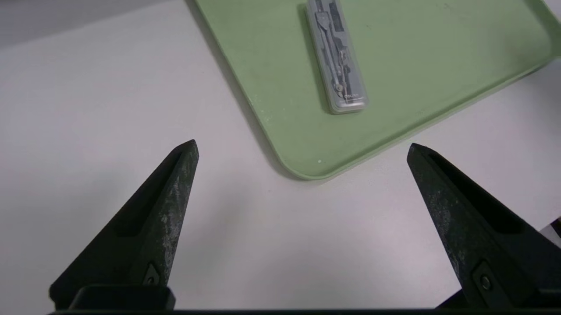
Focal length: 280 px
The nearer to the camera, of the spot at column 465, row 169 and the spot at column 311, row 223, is the spot at column 311, row 223.
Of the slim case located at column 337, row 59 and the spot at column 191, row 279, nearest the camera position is the spot at column 191, row 279.
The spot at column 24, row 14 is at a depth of 25 cm.
